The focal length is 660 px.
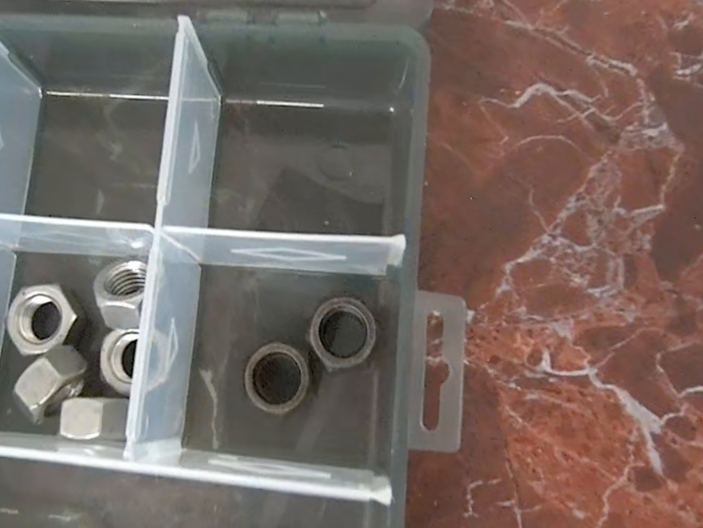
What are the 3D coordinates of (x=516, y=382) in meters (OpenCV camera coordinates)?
(0.057, 0.039, 0.239)

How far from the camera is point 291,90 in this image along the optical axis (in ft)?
0.817

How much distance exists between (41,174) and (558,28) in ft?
0.679

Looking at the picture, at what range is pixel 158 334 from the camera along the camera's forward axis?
0.632 ft

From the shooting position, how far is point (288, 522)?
9.06 inches

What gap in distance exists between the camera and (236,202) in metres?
0.249

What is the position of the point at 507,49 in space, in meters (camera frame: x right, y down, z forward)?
(0.059, -0.077, 0.260)

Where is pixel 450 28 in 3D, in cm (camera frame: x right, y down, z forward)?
(3.7, -8.5, 26.2)

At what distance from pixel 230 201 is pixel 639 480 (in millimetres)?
170

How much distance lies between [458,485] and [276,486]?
0.082 metres

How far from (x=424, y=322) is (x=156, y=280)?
0.258 ft

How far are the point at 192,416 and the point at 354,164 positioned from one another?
105 mm

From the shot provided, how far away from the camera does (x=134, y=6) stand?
26.5 cm

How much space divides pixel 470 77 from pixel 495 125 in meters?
0.020

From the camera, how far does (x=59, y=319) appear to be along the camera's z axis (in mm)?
240

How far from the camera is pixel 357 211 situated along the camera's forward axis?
247mm

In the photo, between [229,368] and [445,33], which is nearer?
[229,368]

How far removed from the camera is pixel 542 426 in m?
0.236

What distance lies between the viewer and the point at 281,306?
0.242 meters
